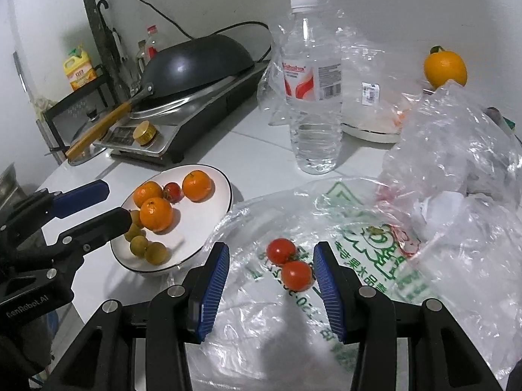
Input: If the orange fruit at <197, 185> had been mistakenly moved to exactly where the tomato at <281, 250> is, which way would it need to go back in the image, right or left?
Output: left
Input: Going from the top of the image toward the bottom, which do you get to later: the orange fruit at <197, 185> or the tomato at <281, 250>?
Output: the tomato
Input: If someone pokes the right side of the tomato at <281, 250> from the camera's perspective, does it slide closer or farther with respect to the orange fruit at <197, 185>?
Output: closer
